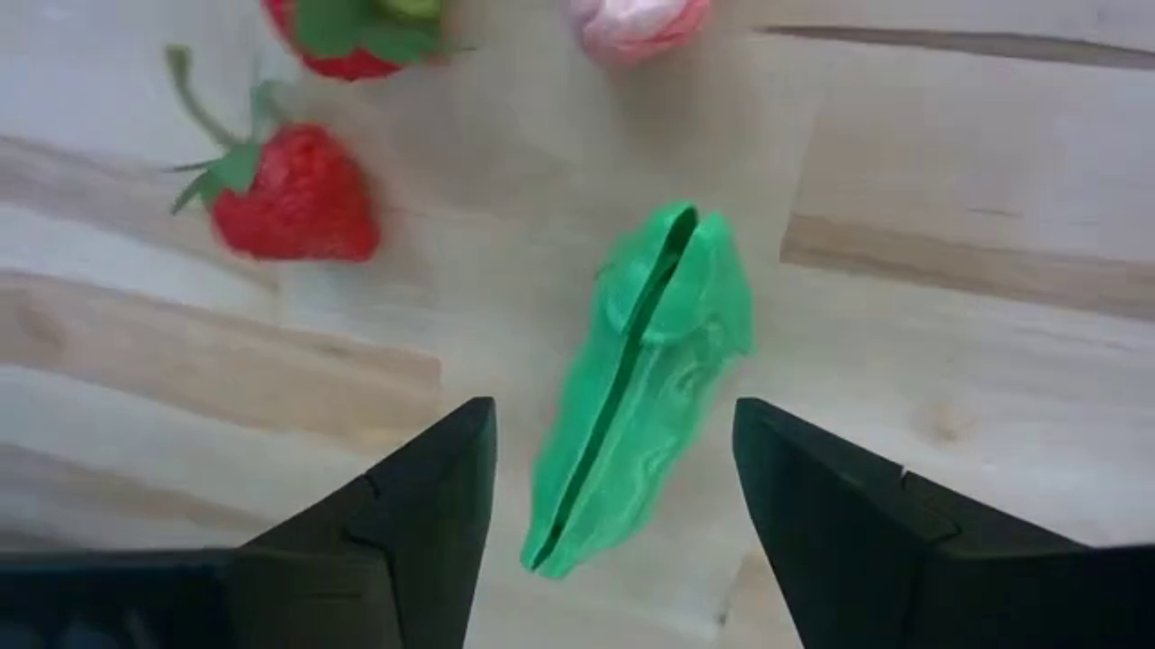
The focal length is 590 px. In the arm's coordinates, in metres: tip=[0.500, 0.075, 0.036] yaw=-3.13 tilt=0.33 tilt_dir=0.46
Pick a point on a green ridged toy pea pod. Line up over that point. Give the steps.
Green ridged toy pea pod: at (641, 383)
Where the gripper would land: (641, 404)
Offset right in the image ~ 0.000 m
Offset up in the image ~ 0.005 m
Image right, in the arm's axes = (cos(yaw), sin(yaw)) = (cos(-3.13), sin(-3.13)) = (-1.000, -0.012)
Image up, in the arm's axes = (-sin(yaw), cos(yaw)) = (0.012, -1.000)
Move = offset right * image right + offset up * image up = 0.000 * (-1.000, -0.012) + 0.005 * (0.012, -1.000) = (0.000, -0.005) m
Target = tip + move = (0.500, 0.075) + (0.000, -0.005) = (0.500, 0.070) m
Distance to move = sqrt(0.000**2 + (-0.005)**2) = 0.005 m
Lined up before the move (within 0.02 m)? 0.005 < 0.02, so yes
